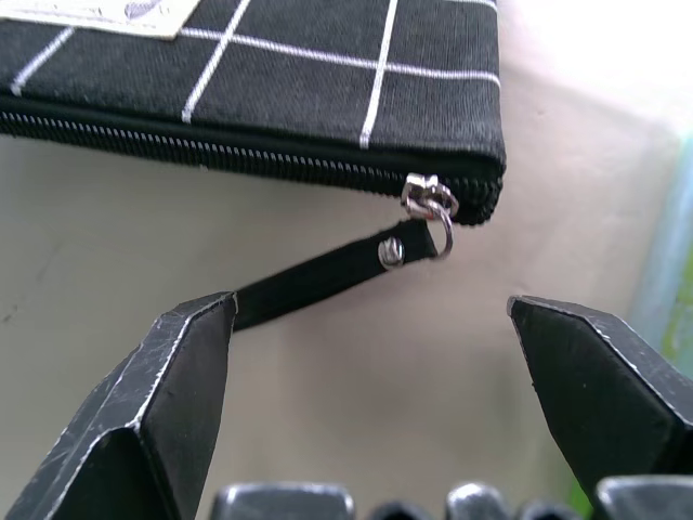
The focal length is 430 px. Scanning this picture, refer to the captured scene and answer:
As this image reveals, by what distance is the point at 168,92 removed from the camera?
0.11 metres

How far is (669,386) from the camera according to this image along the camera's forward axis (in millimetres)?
62

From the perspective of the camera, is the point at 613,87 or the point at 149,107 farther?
the point at 613,87

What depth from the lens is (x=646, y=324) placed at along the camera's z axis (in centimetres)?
11.4

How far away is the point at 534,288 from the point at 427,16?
91mm

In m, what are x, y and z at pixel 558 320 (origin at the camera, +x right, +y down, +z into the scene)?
(0.043, 0.012, 0.083)

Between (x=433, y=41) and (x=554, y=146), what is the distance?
5.6 cm

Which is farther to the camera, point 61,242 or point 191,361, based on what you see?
point 61,242

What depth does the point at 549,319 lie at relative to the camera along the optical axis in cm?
8.6

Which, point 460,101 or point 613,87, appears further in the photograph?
point 613,87

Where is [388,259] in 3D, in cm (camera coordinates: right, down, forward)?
(1.2, 0.0, 11.3)

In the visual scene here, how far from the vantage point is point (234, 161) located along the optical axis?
10.9 centimetres

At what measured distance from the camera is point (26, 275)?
0.430ft

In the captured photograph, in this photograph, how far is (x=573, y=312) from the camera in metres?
0.08

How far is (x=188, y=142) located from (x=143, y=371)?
65 millimetres

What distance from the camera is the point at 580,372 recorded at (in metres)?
0.07
